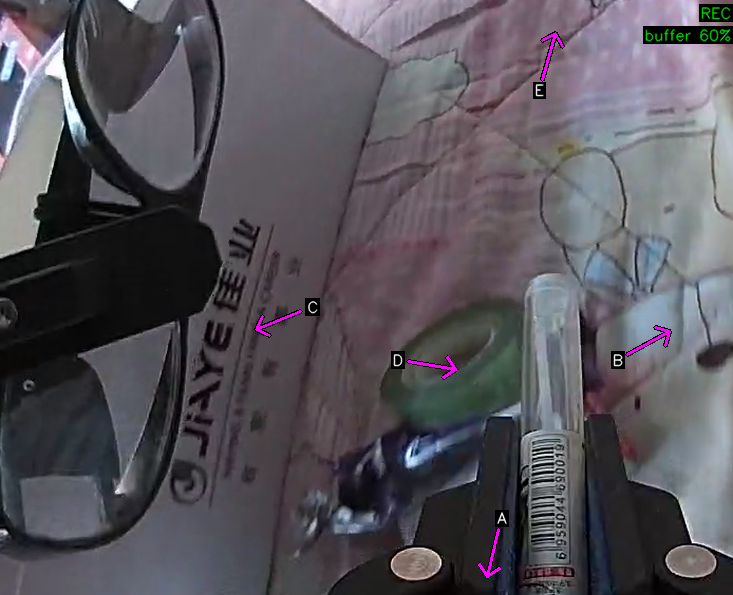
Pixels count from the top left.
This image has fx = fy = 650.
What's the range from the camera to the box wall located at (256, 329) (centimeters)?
approx. 24.8 centimetres
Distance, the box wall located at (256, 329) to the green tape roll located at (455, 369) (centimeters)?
approx. 9.6 centimetres
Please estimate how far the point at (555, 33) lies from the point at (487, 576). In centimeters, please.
approx. 20.2 centimetres
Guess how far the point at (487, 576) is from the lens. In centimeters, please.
approx. 7.9 centimetres
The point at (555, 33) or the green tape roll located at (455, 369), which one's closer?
the green tape roll located at (455, 369)
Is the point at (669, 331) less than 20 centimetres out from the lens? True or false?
true
